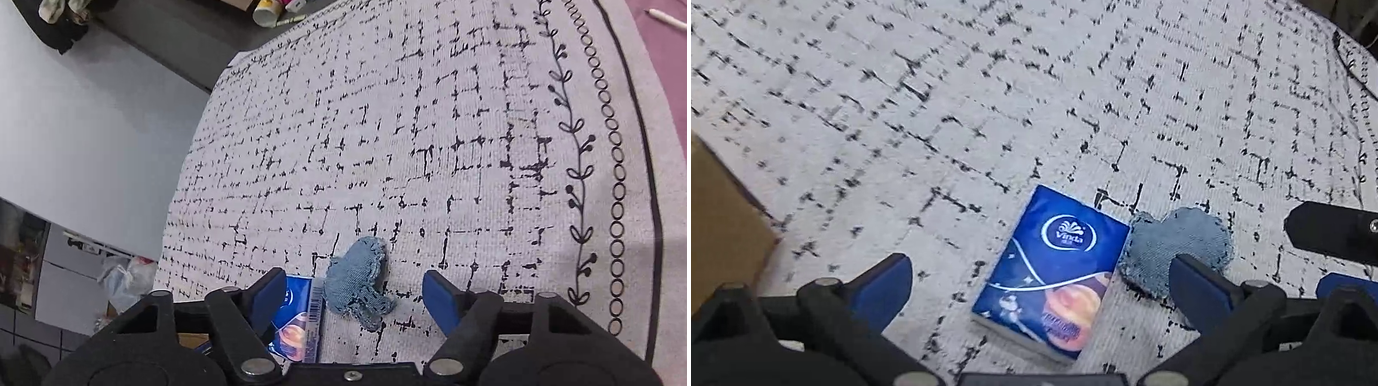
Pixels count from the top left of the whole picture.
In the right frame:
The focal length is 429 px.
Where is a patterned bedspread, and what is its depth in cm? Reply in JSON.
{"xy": [989, 33], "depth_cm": 28.8}
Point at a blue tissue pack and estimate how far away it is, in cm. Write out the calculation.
Pixel: (1055, 271)
Edge pixels: (1003, 250), (1101, 299)
Size in the image = sqrt((1101 - 1003)^2 + (299 - 250)^2) = 110 px
Real size ≈ 4.9 cm
Depth = focal length * real size / size in the image = 429 * 4.9 / 110 = 19.1 cm
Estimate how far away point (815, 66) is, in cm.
24.6
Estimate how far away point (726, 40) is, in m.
0.244
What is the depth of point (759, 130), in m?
0.215
